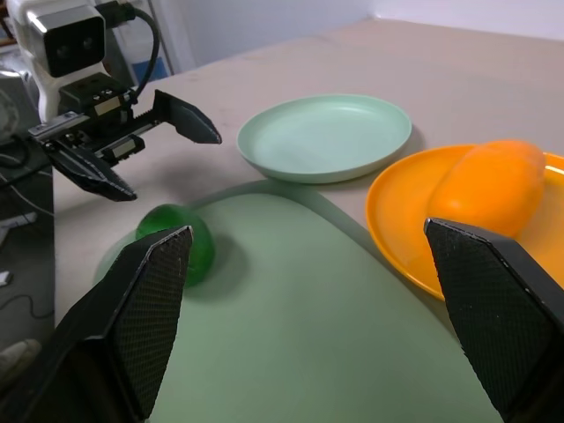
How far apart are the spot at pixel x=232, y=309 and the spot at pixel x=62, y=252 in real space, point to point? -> 17.9cm
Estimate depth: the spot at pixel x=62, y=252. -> 30.7cm
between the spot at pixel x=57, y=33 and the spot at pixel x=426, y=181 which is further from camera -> the spot at pixel x=426, y=181
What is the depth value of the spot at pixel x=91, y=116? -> 25.5cm
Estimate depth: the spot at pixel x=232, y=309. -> 23.4cm
